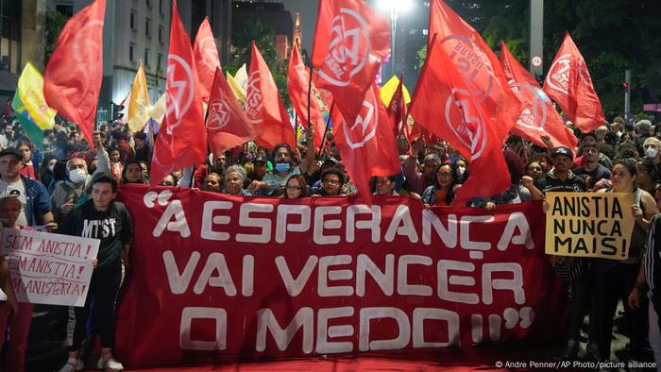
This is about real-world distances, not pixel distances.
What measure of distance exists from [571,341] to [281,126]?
214 inches

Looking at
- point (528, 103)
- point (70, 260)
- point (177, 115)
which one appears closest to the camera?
point (70, 260)

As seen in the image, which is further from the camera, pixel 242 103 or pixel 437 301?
pixel 242 103

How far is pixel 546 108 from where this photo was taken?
32.9 ft

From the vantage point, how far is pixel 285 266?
5.99m

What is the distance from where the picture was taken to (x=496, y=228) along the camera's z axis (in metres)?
6.23

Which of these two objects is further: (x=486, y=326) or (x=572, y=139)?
(x=572, y=139)

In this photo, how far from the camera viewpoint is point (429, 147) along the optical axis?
11.1 meters

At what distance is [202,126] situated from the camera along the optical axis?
6.58m

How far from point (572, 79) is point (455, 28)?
196 inches

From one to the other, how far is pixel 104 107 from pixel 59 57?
30046 millimetres

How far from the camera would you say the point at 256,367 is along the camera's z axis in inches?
221

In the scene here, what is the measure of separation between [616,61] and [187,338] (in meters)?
29.4

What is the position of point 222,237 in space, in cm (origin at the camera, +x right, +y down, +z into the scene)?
(-95, 45, 598)

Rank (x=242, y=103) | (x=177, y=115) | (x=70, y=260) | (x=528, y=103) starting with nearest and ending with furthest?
(x=70, y=260) → (x=177, y=115) → (x=528, y=103) → (x=242, y=103)

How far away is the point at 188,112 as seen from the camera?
6.54 meters

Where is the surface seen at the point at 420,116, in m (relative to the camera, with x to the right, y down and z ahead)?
(0.89, -0.68, 6.75)

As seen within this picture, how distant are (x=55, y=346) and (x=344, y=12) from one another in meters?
4.30

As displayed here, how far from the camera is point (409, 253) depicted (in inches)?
241

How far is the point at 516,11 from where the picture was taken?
38125 mm

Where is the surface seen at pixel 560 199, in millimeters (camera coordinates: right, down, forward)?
(1950, 116, 5801)

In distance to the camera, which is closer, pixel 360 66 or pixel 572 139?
pixel 360 66

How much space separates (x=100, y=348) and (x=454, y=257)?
318 cm
